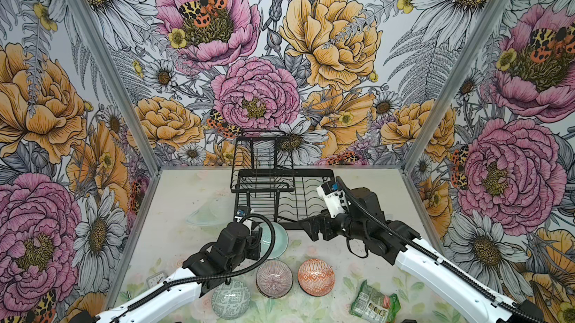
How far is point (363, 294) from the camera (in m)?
0.837
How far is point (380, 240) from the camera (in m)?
0.549
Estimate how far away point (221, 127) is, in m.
1.112
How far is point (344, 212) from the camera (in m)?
0.702
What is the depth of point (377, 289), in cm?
86.7
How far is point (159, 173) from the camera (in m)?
1.241
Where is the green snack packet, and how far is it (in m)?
(381, 309), 0.801 m
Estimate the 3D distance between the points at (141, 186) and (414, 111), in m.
1.186
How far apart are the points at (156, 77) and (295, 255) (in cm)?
80.8
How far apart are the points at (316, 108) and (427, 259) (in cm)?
72.7
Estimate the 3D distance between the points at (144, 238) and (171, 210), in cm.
14.9
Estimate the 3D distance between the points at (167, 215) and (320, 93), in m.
0.770
